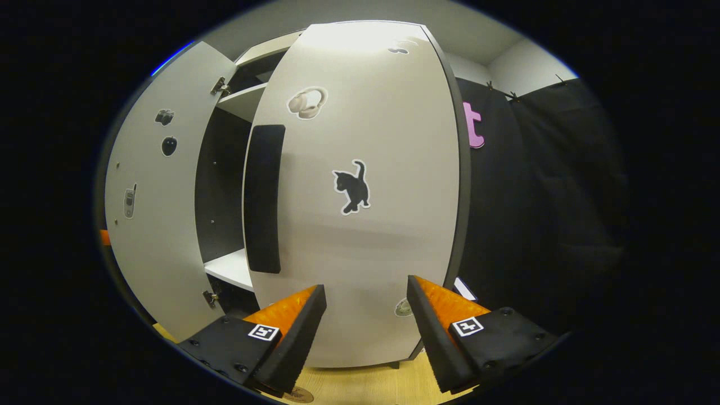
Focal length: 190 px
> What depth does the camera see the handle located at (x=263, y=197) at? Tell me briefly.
Maybe 137 mm.
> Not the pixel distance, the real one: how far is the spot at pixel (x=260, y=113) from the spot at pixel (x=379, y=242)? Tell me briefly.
I get 233 mm.
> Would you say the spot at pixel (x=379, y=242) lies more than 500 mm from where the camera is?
Nope.
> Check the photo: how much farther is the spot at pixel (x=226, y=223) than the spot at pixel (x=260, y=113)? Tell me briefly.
240 mm farther.
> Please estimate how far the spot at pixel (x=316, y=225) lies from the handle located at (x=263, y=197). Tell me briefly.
My estimate is 69 mm.
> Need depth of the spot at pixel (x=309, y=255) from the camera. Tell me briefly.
The spot at pixel (x=309, y=255) sits about 188 mm away.
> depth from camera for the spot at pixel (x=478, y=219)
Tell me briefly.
Roughly 736 mm from the viewpoint.
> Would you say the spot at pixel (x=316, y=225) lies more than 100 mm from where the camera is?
Yep.
